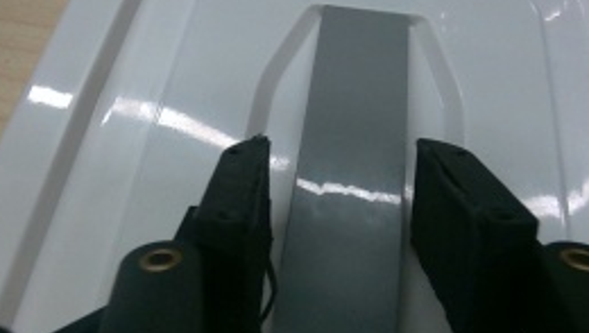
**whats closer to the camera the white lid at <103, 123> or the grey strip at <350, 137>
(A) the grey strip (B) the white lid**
(A) the grey strip

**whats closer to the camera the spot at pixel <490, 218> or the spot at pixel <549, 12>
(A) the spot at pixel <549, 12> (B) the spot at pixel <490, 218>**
(B) the spot at pixel <490, 218>

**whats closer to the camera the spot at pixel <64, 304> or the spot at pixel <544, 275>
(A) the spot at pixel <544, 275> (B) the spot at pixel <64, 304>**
(A) the spot at pixel <544, 275>

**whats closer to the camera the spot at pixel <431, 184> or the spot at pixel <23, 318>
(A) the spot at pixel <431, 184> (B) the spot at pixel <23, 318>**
(A) the spot at pixel <431, 184>

